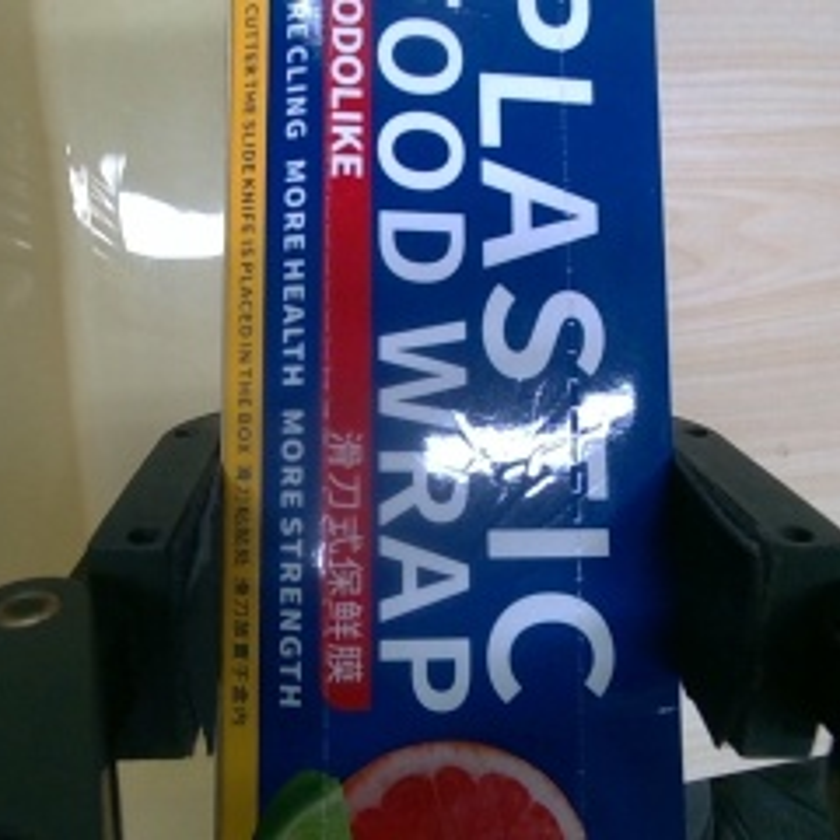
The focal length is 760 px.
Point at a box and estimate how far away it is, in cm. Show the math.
Position in the image: (453, 694)
Edges: (225, 419), (670, 419)
Span in pixels = 670 − 225 = 445 px
Physical span ≈ 5.4 cm
Depth = focal length × physical span / span in pixels = 760 × 5.4 / 445 = 9.2 cm
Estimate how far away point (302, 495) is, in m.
0.087
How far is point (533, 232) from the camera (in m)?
0.093
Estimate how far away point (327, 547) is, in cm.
8.7
